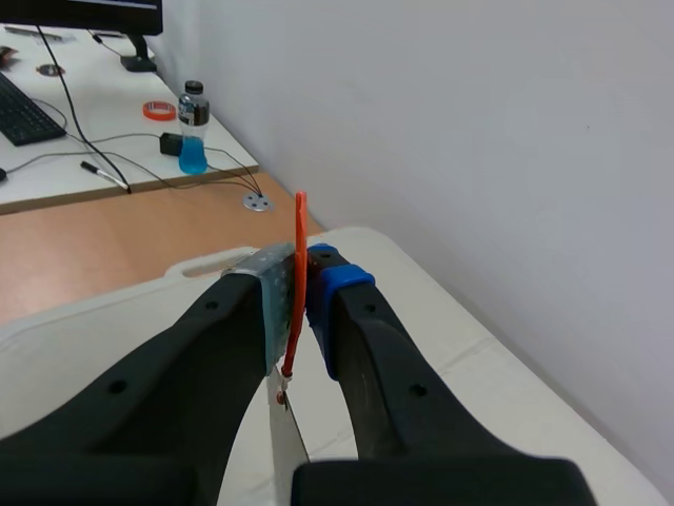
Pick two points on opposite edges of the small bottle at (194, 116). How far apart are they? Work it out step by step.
Actual size ≈ 22.2 cm
Edge pixels: (194, 81), (194, 174)
Size in the image = 174 - 81 = 93 px
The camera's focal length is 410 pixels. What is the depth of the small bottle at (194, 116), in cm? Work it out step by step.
Distance from the camera = focal length * actual size / size in the image = 410 * 22.2 / 93 = 97.9 cm
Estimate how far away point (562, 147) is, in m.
0.548
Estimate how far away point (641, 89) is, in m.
0.467
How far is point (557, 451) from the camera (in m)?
0.458
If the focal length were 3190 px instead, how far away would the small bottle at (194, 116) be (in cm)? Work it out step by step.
Distance from the camera = focal length * actual size / size in the image = 3190 * 22.2 / 93 = 761.5 cm
